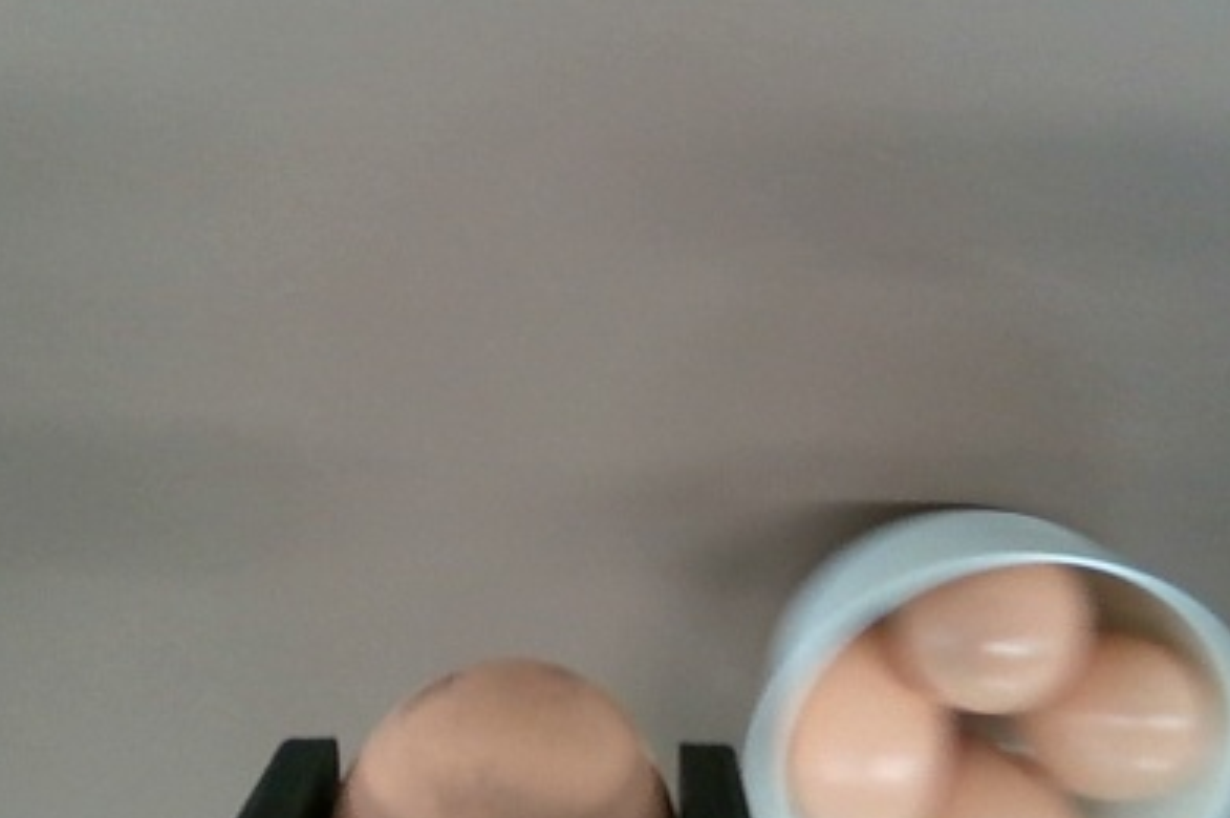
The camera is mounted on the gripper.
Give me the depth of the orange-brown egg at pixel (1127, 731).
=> 0.291 m.
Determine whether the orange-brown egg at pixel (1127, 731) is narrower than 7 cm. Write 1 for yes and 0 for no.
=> 1
